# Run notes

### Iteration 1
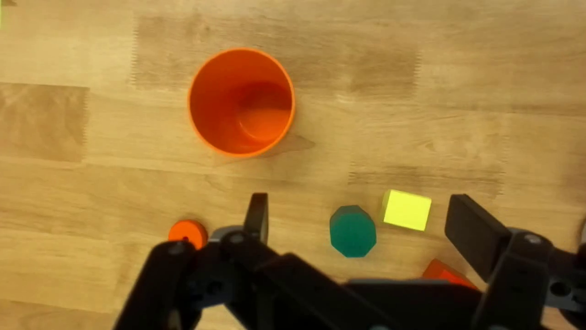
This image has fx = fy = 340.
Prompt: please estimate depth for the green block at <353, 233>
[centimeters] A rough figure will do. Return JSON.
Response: {"estimate_cm": 27}


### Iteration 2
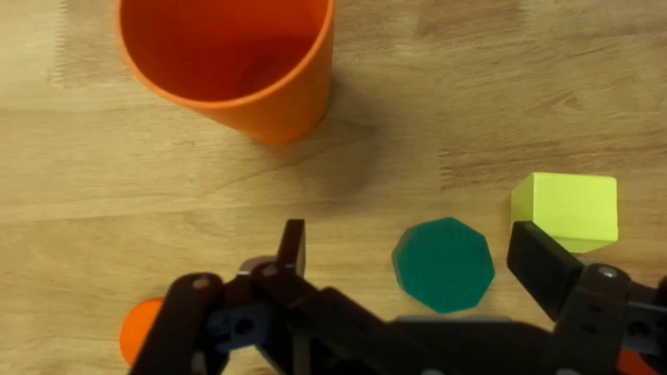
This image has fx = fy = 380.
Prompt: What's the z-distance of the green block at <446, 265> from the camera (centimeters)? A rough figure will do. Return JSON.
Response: {"estimate_cm": 15}

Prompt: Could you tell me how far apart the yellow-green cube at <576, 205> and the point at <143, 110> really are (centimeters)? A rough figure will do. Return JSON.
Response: {"estimate_cm": 23}

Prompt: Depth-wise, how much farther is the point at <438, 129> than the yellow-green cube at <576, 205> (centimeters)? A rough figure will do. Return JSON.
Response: {"estimate_cm": 4}

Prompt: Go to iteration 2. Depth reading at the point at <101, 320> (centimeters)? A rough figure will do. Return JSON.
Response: {"estimate_cm": 20}

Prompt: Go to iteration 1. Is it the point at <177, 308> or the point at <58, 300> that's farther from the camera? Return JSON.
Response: {"estimate": "point at <58, 300>"}


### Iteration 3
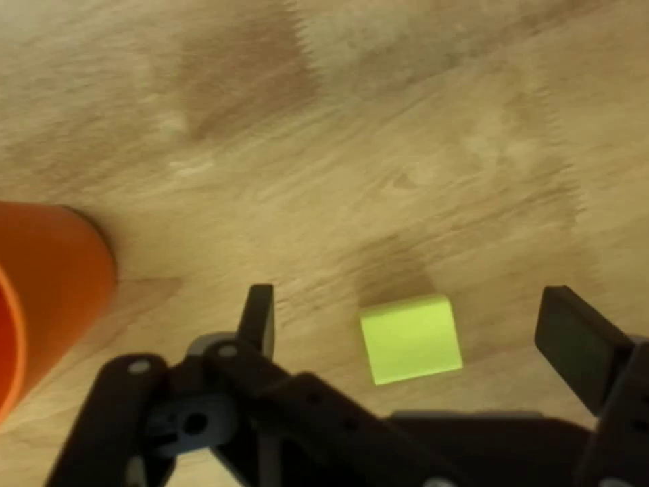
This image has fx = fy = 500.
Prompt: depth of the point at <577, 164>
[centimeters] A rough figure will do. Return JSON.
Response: {"estimate_cm": 20}

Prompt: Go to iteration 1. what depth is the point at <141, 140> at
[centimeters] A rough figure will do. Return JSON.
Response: {"estimate_cm": 33}

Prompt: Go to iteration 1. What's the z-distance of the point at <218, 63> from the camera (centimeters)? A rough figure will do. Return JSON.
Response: {"estimate_cm": 24}

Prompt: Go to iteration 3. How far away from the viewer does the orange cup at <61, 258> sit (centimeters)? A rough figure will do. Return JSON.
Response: {"estimate_cm": 16}

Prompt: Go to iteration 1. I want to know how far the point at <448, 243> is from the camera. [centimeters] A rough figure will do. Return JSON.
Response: {"estimate_cm": 30}

